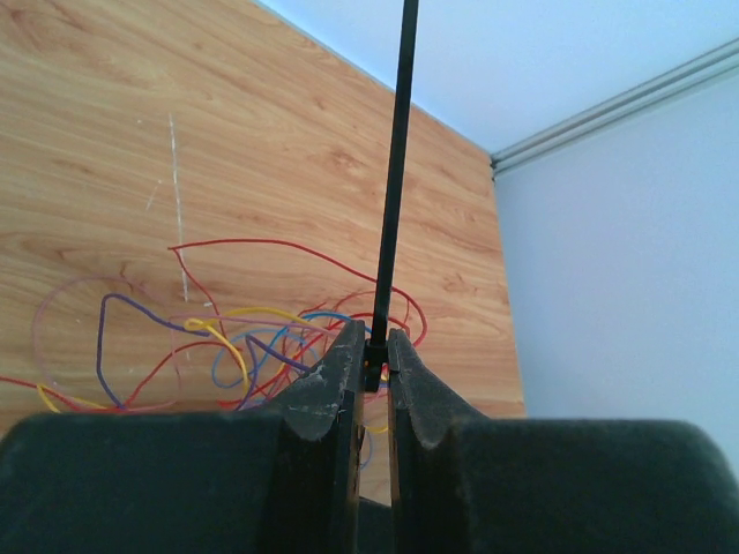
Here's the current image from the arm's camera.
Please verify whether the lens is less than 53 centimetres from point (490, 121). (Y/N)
N.

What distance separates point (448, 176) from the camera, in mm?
714 millimetres.

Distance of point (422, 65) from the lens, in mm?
643 millimetres.

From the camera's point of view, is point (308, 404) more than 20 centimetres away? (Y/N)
N.

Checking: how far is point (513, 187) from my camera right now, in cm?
87.4 centimetres.

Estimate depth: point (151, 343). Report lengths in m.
0.339 metres.

